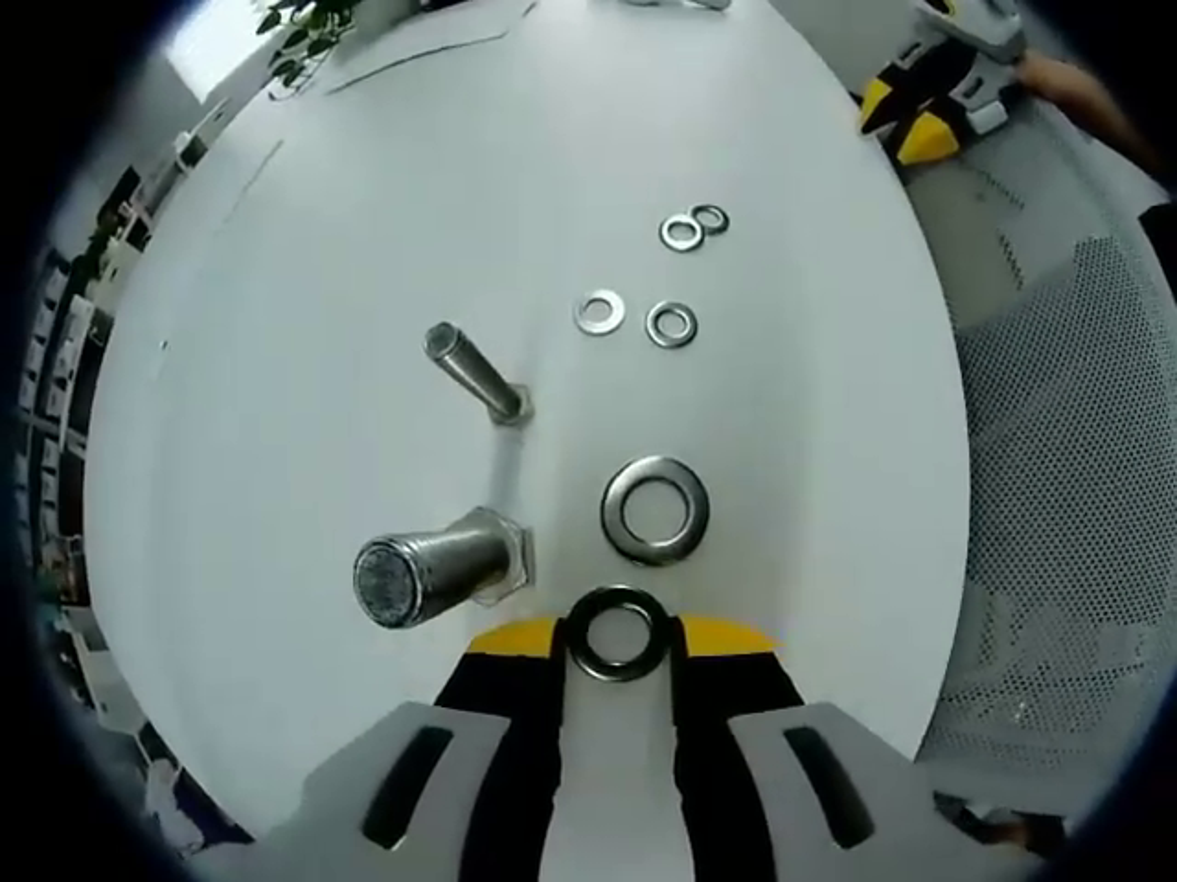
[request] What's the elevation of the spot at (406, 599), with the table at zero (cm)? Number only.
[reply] 7.0
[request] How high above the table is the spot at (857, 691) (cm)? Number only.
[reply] 0.0
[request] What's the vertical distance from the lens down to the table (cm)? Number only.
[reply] 13.4
